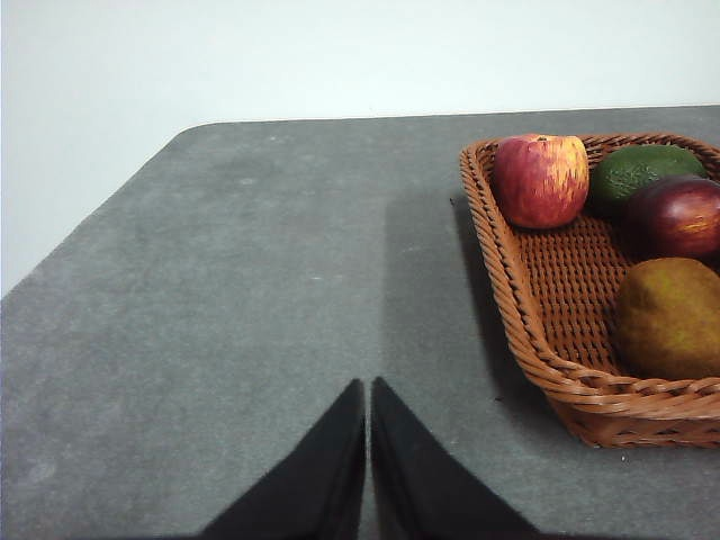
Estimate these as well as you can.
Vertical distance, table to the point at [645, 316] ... 4 cm.
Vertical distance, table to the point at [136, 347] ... 0 cm.
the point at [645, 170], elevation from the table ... 6 cm.
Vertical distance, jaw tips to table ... 12 cm.
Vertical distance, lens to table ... 21 cm.
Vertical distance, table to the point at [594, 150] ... 6 cm.
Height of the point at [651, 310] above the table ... 5 cm.
